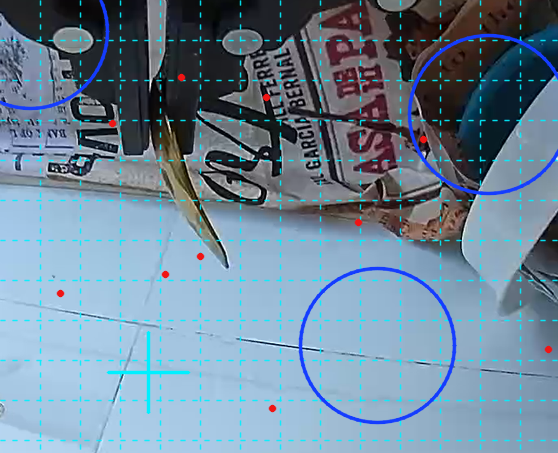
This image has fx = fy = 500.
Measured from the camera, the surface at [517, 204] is 242 mm away.
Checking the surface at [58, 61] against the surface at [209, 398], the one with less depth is the surface at [209, 398].
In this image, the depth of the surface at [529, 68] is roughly 292 mm.
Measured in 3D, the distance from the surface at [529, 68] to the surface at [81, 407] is 367 mm.
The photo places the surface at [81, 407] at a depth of 285 mm.
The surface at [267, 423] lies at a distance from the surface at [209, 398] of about 40 mm.
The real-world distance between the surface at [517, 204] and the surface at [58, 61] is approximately 361 mm.
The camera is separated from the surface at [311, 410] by 300 mm.
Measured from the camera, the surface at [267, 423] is 291 mm away.
